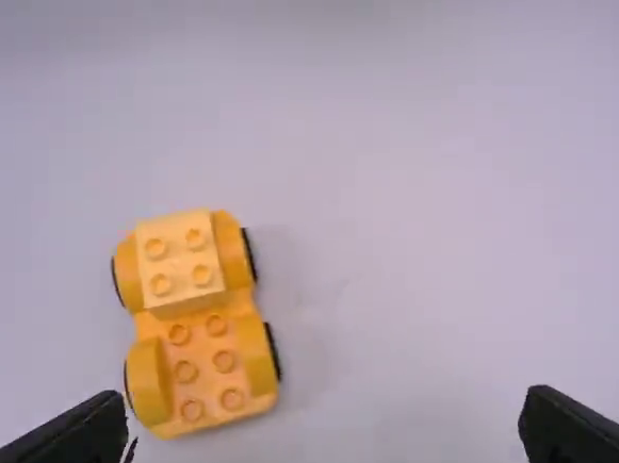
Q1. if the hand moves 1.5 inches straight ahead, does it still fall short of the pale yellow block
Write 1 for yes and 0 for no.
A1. 1

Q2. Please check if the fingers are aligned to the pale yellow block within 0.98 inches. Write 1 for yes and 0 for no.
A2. 0

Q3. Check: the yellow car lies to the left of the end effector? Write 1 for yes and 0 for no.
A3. 1

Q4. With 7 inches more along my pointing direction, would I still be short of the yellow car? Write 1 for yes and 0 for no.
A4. 0

